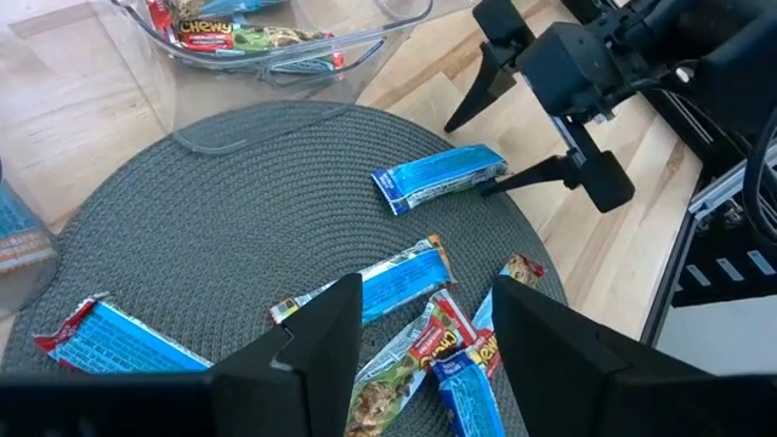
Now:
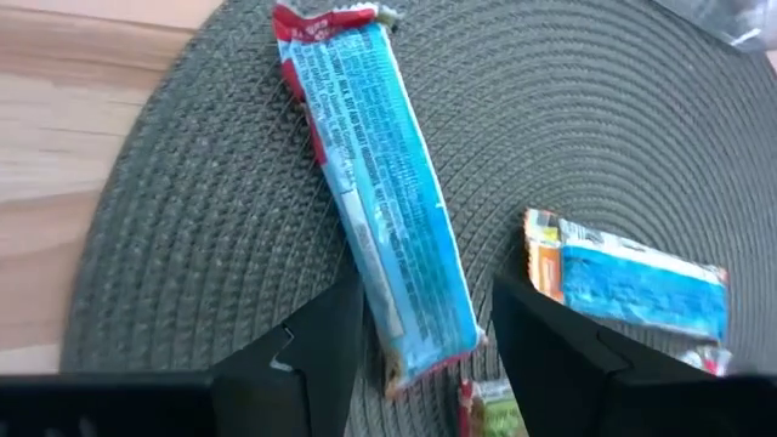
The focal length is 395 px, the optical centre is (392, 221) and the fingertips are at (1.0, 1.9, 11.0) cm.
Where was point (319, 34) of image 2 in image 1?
[70, 332]
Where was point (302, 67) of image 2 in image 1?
[70, 357]
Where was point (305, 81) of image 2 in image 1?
[75, 363]
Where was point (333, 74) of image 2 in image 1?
[89, 348]
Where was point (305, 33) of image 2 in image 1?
[60, 338]
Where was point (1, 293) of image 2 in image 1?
out of view
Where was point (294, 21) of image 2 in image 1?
[50, 339]
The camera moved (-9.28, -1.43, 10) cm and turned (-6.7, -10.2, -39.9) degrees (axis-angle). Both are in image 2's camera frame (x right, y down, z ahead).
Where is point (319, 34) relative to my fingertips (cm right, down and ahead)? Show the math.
Same point in image 1: (70, 332)
Lens distortion: small
Corrected for the turn = (70, 332) rotated by (6.7, 10.2, 39.9) degrees = (186, 95)
Disparity in x = 186 - 319 = -133 px
Pixels from centre = 186 - 392 = -206 px
Depth = (focal length · move right - pixels from centre · move ahead) / disparity = (395 · (-9.28) - (-206) · 10) / (-133) = (-3665.6 - (-2060)) / (-133) = -1605.6 / (-133) = 12.1 cm
Right of the camera = (x - centre x) · depth / focal length = (319 - 392) · 12.1 / 395 = -2.2 cm
Down from the camera = (y - centre y) · depth / focal length = (34 - 221) · 12.1 / 395 = -5.7 cm
Offset = (right, down, depth) - fingertips = (-2.2, -5.7, 12.1) - (1.0, 1.9, 11.0) = (-3.2, -7.6, 1.1) cm
Would the fingertips close on that exact spot? no
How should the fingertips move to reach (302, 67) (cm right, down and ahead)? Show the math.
Same point in image 1: (70, 357)
Lens distortion: small
Corrected for the turn = (70, 357) rotated by (6.7, 10.2, 39.9) degrees = (174, 112)
Disparity in x = 174 - 302 = -128 px
Pixels from centre = 174 - 392 = -218 px
Depth = (focal length · move right - pixels from centre · move ahead) / disparity = (395 · (-9.28) - (-218) · 10) / (-128) = (-3665.6 - (-2180)) / (-128) = -1485.6 / (-128) = 11.6 cm
Right of the camera = (x - centre x) · depth / focal length = (302 - 392) · 11.6 / 395 = -2.6 cm
Down from the camera = (y - centre y) · depth / focal length = (67 - 221) · 11.6 / 395 = -4.5 cm
Offset = (right, down, depth) - fingertips = (-2.6, -4.5, 11.6) - (1.0, 1.9, 11.0) = (-3.6, -6.4, 0.6) cm
Would the fingertips close on that exact spot? no
